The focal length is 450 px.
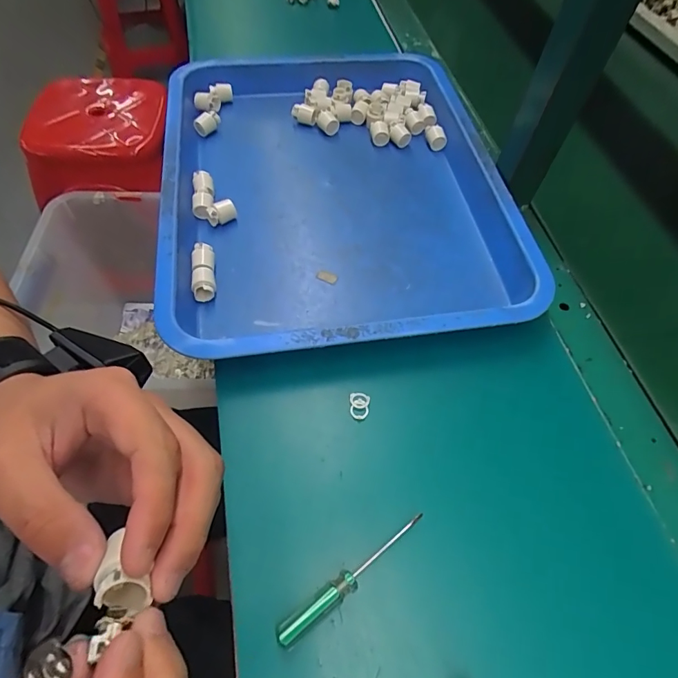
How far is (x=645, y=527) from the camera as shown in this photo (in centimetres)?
32.7

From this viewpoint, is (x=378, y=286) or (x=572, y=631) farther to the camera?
(x=378, y=286)

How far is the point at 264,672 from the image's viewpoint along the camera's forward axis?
0.272 metres

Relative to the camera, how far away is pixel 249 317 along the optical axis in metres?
0.408

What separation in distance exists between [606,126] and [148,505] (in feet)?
2.743

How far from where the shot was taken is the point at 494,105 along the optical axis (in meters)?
0.669

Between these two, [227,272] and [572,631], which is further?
[227,272]

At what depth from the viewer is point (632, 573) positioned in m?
0.313

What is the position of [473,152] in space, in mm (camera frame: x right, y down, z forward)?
(148, -206, 495)

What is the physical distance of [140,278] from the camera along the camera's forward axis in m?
1.001

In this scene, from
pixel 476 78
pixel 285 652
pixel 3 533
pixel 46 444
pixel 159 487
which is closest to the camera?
pixel 159 487

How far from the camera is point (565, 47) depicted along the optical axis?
38.7 cm

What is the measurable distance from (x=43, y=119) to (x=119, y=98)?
231 millimetres

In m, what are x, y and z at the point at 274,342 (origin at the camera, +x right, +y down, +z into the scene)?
(-0.051, 0.003, 0.353)

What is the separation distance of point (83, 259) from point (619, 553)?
3.539ft

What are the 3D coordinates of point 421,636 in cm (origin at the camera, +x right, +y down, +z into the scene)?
(5.3, 19.1, 28.9)

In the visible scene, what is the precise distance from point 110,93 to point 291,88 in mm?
754

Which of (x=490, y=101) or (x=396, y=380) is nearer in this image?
(x=396, y=380)

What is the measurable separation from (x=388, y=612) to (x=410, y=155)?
1.575 ft

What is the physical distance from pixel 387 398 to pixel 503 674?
0.647ft

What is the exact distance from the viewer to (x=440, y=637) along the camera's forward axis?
29.0cm

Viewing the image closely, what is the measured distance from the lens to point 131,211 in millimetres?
982

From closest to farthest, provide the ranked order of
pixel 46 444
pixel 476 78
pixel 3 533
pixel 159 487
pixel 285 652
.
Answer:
pixel 159 487, pixel 46 444, pixel 285 652, pixel 3 533, pixel 476 78
